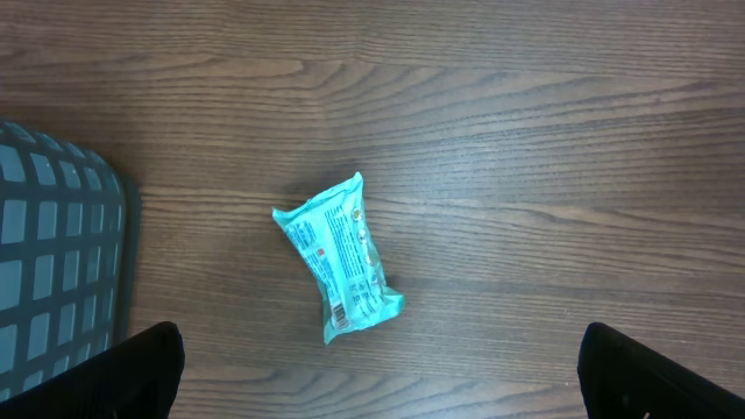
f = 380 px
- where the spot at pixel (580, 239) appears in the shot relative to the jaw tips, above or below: Above.
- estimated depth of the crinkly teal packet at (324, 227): 31.7 centimeters.
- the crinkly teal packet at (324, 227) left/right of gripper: Left.
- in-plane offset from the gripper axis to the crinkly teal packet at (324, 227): Left: 4.2 centimeters, down: 8.0 centimeters.
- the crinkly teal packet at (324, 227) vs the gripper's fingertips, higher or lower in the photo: Higher.
